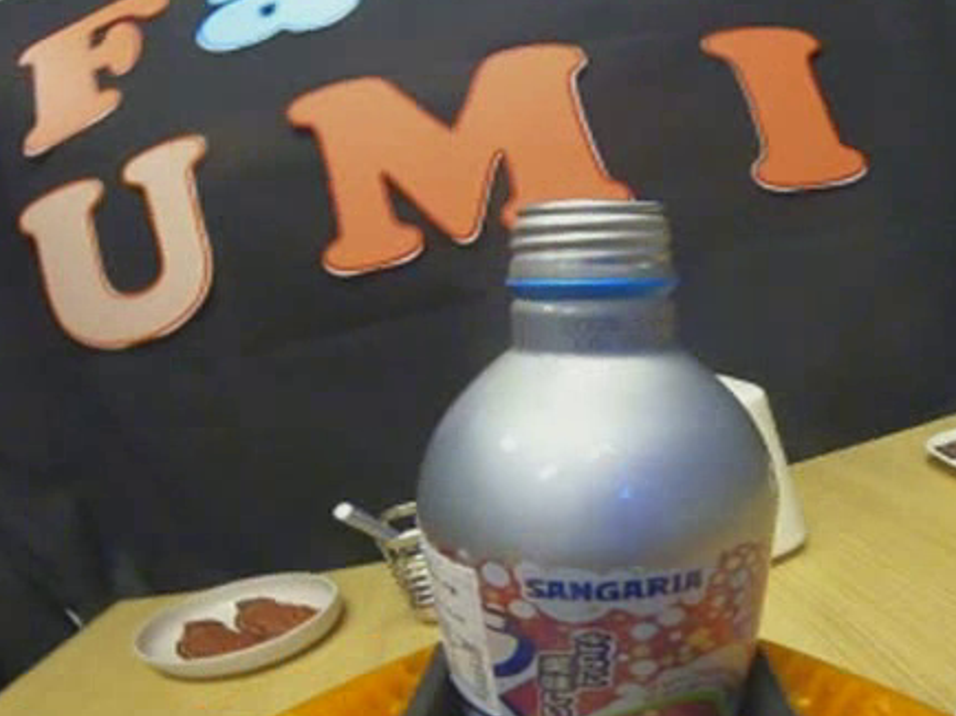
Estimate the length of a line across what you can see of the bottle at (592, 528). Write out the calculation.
Actual size ≈ 5.3 cm
Edge pixels: (424, 528), (772, 528)
Apparent size = 772 − 424 = 348 px
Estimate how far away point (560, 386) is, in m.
0.110
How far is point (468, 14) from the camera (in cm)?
70.9
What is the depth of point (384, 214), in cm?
71.7
